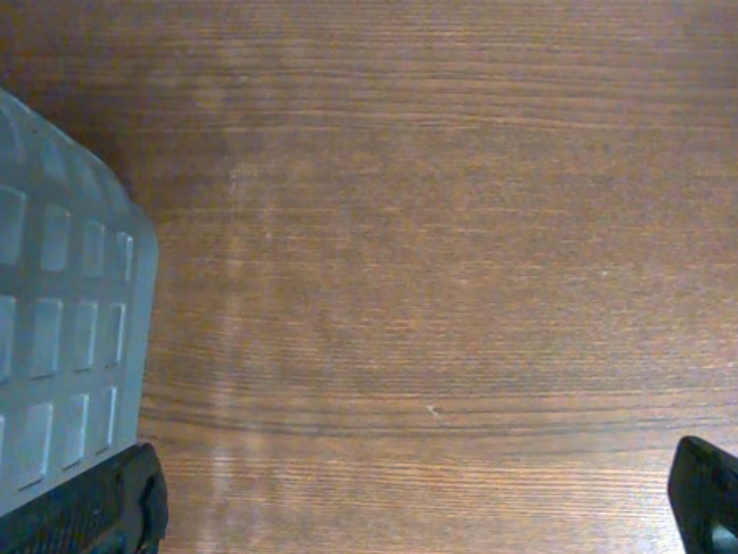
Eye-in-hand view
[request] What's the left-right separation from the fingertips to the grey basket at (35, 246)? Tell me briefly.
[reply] Close to 5.0 inches to the left.
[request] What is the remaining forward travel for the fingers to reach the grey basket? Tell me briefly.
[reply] 3.4 inches forward.
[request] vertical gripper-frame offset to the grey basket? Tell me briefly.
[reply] 0.4 inches up in the wrist view.
